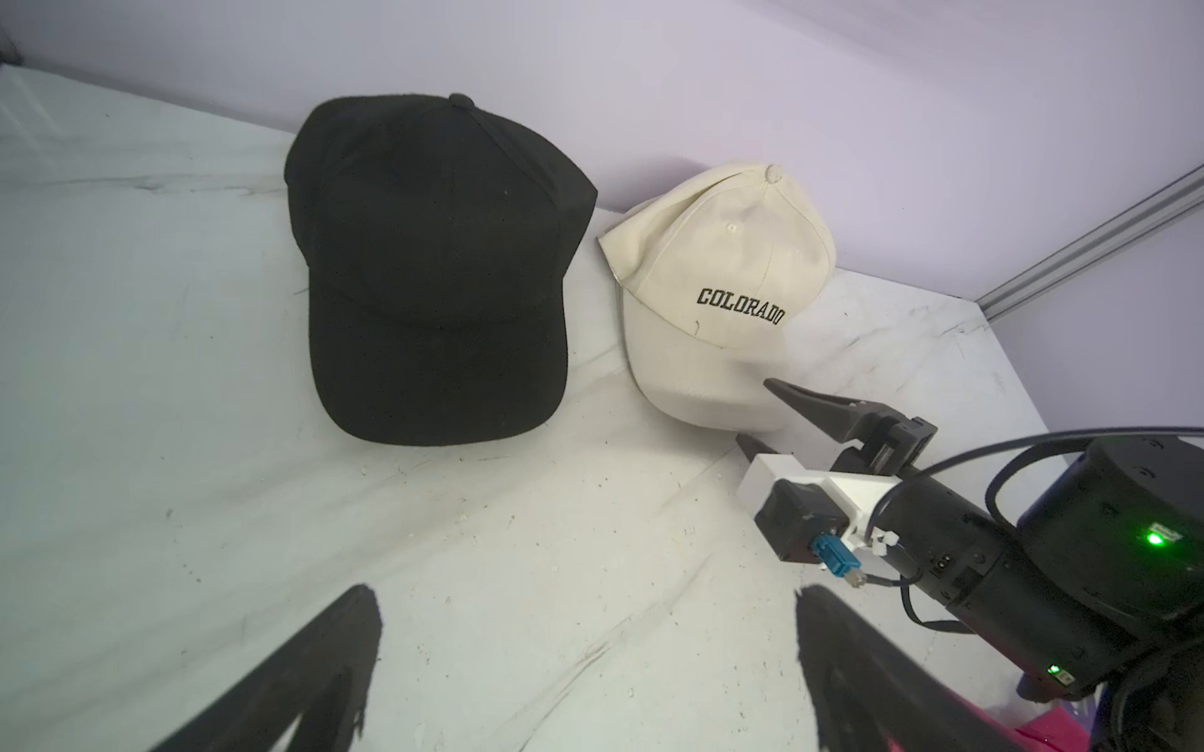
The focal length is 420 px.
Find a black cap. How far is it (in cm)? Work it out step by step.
Pixel: (441, 210)
Edge pixels: (440, 97), (440, 444)
Size in the image = 444 - 97 = 347 px
Physical size ≈ 21.3 cm
Distance = focal length × physical size / size in the image = 420 × 21.3 / 347 = 25.8 cm
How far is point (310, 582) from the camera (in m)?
0.240
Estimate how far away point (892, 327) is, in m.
0.548
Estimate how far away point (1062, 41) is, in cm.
37.6
